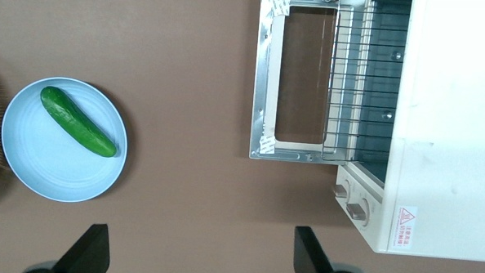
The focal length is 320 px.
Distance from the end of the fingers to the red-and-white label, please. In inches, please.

The fingertips are 12.5 in from the red-and-white label.

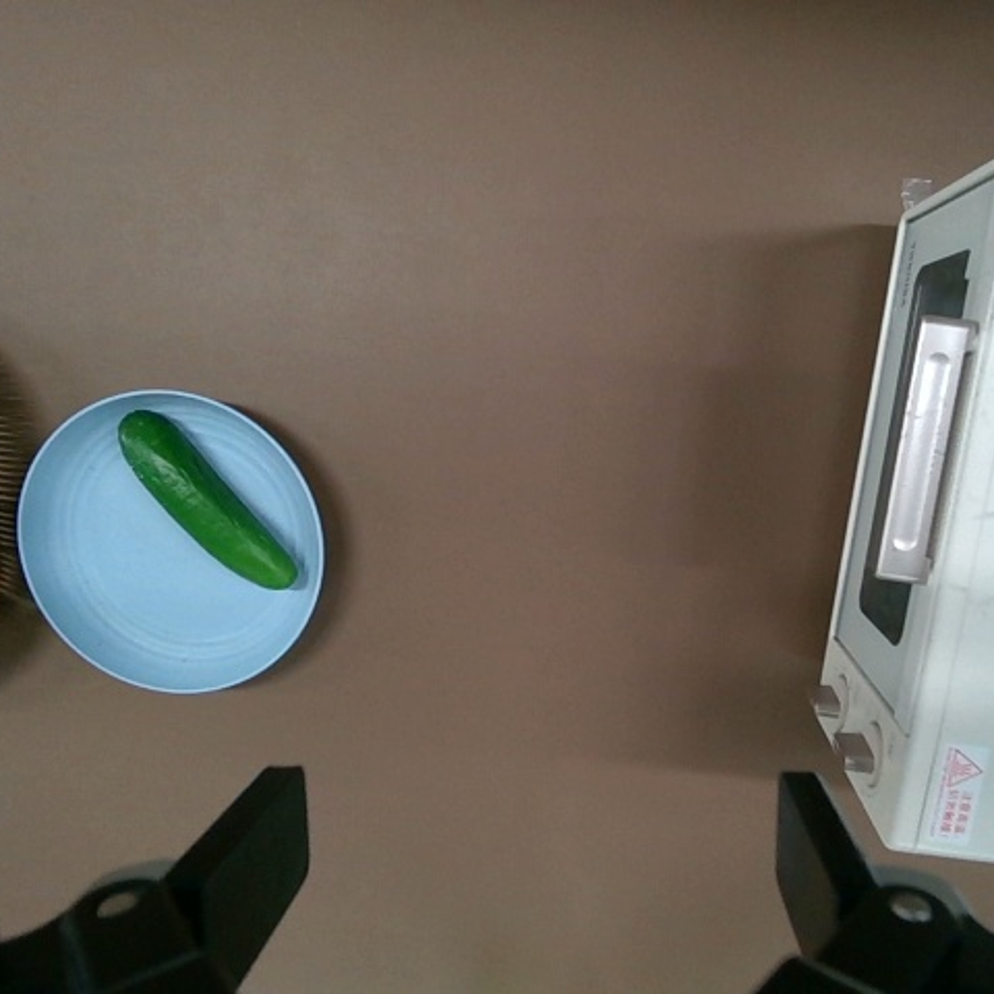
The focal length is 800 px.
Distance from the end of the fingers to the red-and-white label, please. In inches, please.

The fingertips are 12.8 in from the red-and-white label.

